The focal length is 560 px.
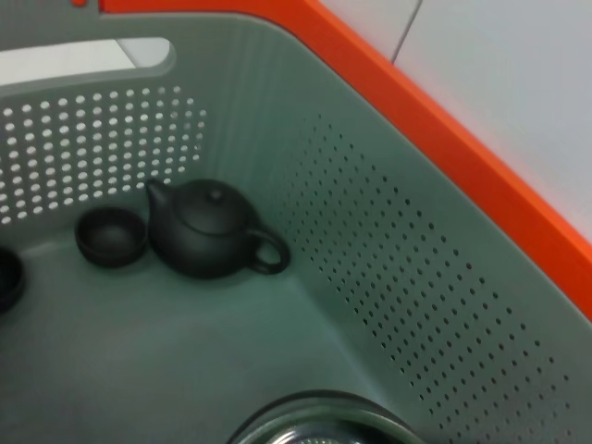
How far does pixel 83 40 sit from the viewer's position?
1.001 ft

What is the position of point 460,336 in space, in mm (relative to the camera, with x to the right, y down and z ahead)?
(91, 64, 323)

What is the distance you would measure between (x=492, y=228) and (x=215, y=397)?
0.200 metres

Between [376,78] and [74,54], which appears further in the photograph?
[74,54]

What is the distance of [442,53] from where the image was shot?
304 mm

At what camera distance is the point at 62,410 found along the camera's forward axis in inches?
13.00

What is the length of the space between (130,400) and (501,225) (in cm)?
23.9

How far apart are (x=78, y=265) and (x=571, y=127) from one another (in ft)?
1.048

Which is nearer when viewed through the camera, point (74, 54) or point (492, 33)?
point (492, 33)

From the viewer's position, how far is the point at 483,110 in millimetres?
294

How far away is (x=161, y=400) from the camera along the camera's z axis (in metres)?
0.349

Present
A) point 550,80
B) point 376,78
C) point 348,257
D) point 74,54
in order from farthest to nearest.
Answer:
point 74,54 > point 348,257 > point 376,78 > point 550,80

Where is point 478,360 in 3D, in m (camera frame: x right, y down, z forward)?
(0.100, 0.076, 0.318)

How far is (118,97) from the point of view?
13.68 inches

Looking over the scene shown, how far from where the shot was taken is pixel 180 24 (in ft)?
1.090

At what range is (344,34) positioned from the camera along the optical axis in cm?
32.9

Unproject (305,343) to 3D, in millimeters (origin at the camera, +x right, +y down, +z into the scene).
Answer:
(3, 85, 404)

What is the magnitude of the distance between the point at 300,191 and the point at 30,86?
182 millimetres

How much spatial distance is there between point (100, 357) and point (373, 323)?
178 millimetres

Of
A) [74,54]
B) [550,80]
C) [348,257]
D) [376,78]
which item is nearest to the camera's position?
[550,80]

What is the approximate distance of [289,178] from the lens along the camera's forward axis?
1.337 feet

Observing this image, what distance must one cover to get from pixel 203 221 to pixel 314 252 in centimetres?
8.5
